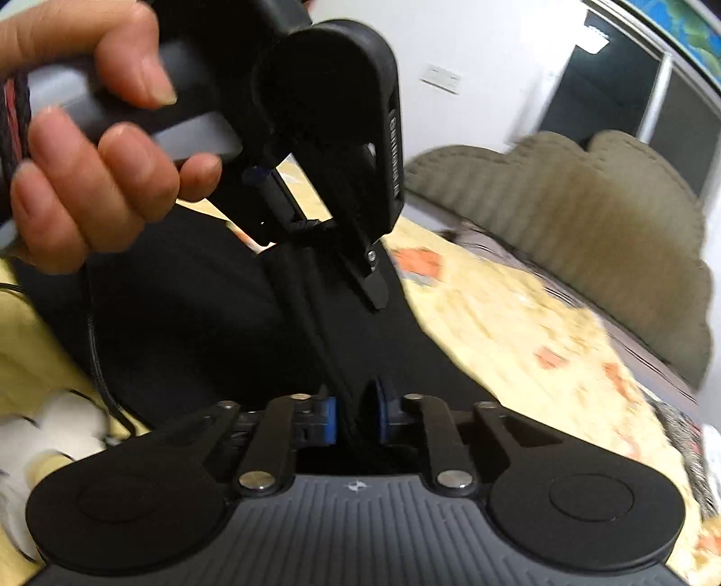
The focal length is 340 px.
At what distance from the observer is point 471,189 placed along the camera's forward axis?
1.303m

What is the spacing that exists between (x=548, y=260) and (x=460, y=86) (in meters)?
0.847

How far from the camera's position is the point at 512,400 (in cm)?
29.5

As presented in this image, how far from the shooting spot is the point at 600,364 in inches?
22.68

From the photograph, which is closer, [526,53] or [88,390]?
[88,390]

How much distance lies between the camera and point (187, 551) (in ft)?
0.115

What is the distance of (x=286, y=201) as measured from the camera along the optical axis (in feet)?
0.590

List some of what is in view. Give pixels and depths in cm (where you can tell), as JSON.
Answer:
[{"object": "grey-green scalloped headboard", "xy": [586, 217], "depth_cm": 116.1}, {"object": "dark window", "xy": [600, 90]}, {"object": "black cable", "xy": [97, 361]}]

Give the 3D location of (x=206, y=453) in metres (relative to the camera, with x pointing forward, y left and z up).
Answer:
(0.062, 0.033, -0.032)

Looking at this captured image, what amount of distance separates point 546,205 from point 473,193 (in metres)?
0.322

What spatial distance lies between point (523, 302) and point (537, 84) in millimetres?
1165

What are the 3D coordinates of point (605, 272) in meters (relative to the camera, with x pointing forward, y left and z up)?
(1.202, -1.097, 0.137)

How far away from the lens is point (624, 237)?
1117 millimetres

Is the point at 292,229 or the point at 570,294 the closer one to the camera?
the point at 292,229

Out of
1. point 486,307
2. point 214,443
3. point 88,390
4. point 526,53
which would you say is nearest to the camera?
point 214,443

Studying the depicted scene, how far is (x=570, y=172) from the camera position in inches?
44.36

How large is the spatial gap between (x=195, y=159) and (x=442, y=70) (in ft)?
4.958

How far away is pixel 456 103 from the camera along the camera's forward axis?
1.232 metres
